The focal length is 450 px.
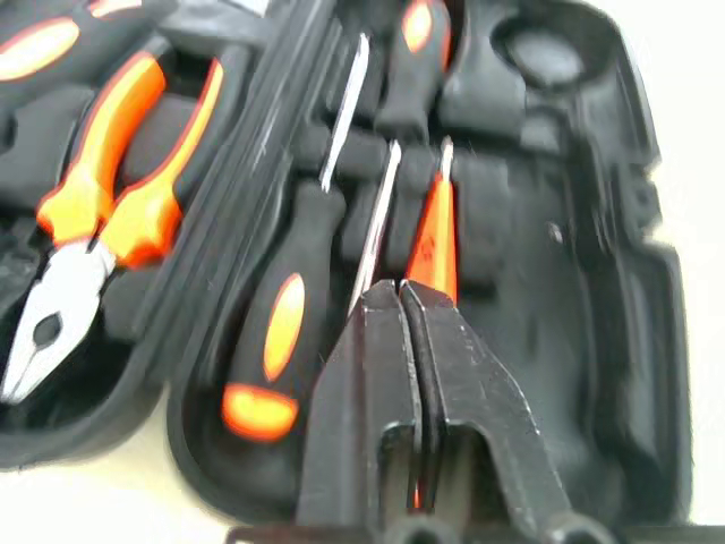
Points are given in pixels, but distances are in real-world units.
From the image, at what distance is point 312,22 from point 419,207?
0.10 meters

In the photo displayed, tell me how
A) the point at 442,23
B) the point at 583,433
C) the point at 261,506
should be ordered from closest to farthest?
the point at 261,506, the point at 583,433, the point at 442,23

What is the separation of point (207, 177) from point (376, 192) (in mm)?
57

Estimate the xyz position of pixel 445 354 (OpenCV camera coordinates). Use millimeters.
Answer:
(13, 12, 67)

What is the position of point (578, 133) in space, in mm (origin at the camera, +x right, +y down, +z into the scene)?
(87, -57, 178)

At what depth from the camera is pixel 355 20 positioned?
199 millimetres

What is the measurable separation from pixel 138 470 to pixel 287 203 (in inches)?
3.61

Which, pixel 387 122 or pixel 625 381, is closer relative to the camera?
pixel 625 381

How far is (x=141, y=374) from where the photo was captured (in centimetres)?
11.6

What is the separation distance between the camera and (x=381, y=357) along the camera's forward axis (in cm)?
6.6

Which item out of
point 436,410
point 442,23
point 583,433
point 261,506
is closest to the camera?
point 436,410

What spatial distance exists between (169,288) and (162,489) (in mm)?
55

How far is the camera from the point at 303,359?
0.13 meters

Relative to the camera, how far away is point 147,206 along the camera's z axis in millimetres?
140

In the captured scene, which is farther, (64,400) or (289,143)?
(289,143)

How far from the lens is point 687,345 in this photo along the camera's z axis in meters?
0.13

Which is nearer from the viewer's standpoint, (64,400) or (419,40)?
(64,400)

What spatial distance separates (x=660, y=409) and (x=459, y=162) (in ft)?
0.33

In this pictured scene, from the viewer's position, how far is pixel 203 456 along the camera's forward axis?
0.11 meters

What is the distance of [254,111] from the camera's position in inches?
6.33

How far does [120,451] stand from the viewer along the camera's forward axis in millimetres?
124

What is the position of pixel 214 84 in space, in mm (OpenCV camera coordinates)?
(-55, -72, 167)
